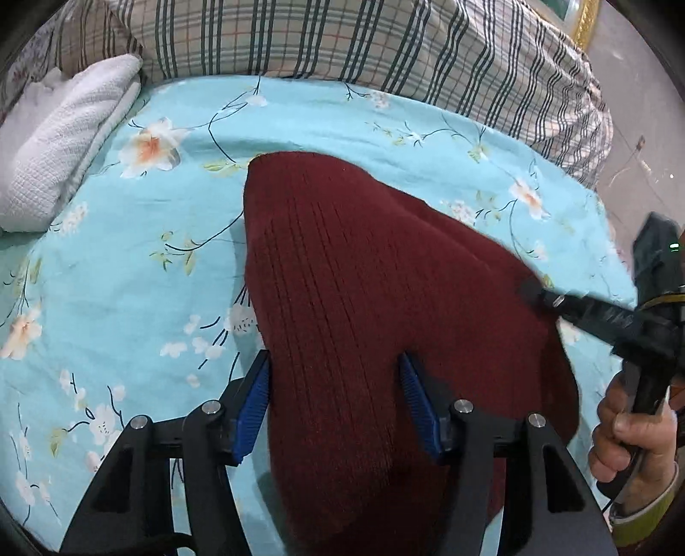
[INFO] deeper object, the dark red knit sweater @ (364, 274) vs the blue floral sheet @ (129, 265): The blue floral sheet.
[INFO] depth of point (146, 405): 11.7 centimeters.
[INFO] the blue floral sheet @ (129, 265)–the dark red knit sweater @ (364, 274) distance: 17.7 centimeters.
[INFO] point (388, 211) distance from viewpoint: 15.2 centimeters.
[INFO] farther of point (371, 78) and point (160, 379): Point (371, 78).
[INFO] camera-to-point (342, 73) distance: 32.7 centimeters.
[INFO] estimated 3D distance, point (371, 78) to point (455, 113): 17.0 centimeters.
[INFO] straight-line distance point (342, 73) to point (388, 211): 35.0 centimeters.
